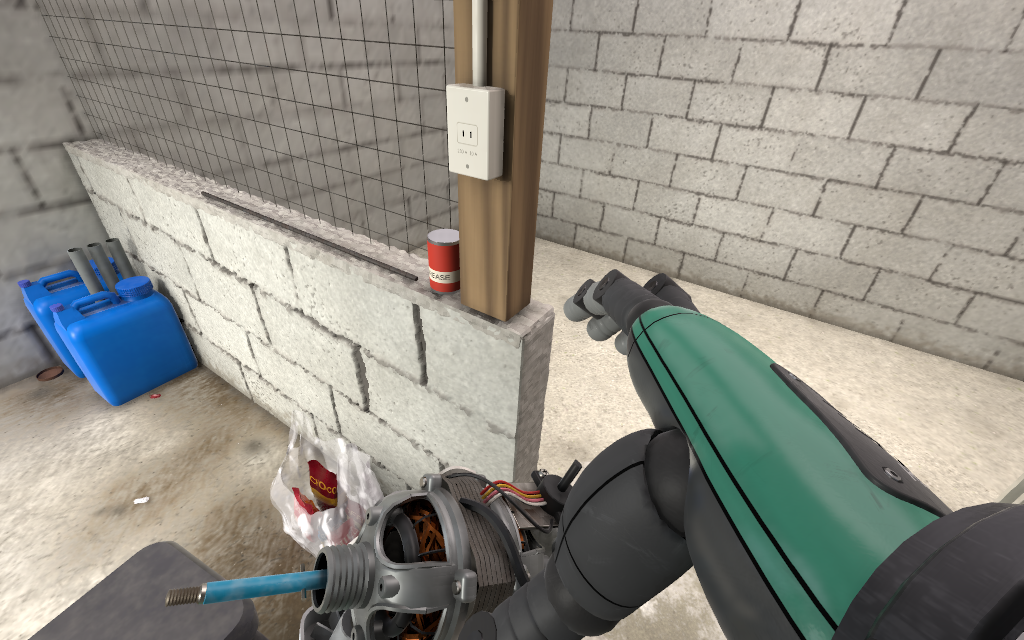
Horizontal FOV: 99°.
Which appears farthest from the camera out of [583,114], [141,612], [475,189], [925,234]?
[583,114]

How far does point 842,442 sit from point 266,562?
58.27 inches

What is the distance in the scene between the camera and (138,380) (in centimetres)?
166.4

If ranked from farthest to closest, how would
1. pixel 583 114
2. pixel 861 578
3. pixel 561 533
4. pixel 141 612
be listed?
pixel 583 114
pixel 141 612
pixel 561 533
pixel 861 578

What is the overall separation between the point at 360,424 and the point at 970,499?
227.7 cm

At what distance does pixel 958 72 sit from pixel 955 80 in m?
0.03

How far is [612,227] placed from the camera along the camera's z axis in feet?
10.68

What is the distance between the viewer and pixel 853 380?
2.28m

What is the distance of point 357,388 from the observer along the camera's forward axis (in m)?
1.15

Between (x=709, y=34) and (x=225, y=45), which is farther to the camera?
(x=709, y=34)

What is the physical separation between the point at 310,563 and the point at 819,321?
2982 millimetres

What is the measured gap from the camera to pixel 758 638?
0.213 feet

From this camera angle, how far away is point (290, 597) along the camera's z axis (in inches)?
44.46

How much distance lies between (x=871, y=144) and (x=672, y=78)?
1098 millimetres

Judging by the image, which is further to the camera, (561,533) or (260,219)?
(260,219)

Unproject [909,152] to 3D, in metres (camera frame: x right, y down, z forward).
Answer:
(1.973, -0.831, 2.190)

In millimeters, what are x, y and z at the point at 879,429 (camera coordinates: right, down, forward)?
(1660, 495, 1993)

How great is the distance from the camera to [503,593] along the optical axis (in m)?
0.23

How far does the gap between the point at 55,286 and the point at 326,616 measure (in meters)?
2.15

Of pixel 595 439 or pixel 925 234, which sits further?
pixel 925 234

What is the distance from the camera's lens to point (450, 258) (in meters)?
0.78

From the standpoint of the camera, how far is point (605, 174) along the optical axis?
122.38 inches

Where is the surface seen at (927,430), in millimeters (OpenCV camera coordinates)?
(1884, 501, 2000)
